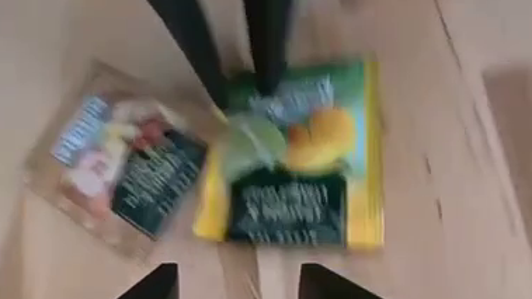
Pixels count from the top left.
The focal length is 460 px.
The real width of the yellow lemon-lime tea packet at [294, 169] is roughly 6.6 centimetres.
